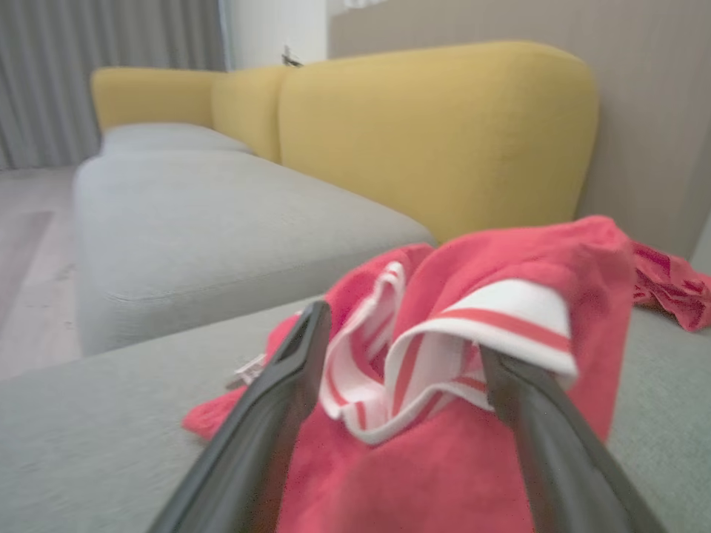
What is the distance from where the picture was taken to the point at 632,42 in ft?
2.093

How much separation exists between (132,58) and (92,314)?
10.608 feet

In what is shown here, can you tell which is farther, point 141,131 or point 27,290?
point 141,131

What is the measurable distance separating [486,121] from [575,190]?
28.6 cm

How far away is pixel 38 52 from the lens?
8.722 ft

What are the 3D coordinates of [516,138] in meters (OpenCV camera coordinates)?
(0.279, -0.224, 0.606)

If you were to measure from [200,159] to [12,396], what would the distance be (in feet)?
3.219

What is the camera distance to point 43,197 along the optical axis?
6.899 ft

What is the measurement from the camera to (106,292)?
46.9 centimetres

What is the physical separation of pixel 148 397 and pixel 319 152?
107.7 centimetres

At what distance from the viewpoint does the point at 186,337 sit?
30.7cm

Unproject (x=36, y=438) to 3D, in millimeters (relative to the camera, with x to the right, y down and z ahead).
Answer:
(-175, 95, 207)

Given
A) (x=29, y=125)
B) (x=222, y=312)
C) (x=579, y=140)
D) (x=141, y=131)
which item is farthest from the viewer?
(x=29, y=125)

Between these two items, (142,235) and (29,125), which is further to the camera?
(29,125)

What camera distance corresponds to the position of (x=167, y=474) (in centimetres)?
18.0

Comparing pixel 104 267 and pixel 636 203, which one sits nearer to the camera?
pixel 104 267

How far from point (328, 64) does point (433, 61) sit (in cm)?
58.1

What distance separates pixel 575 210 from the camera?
783mm

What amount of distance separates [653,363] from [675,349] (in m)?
0.044

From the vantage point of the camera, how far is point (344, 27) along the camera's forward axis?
1.530 metres

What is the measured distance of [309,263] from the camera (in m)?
0.557

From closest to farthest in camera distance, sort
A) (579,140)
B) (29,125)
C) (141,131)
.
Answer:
(579,140) → (141,131) → (29,125)

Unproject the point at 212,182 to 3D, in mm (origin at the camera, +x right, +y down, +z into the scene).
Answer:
(-306, -182, 834)
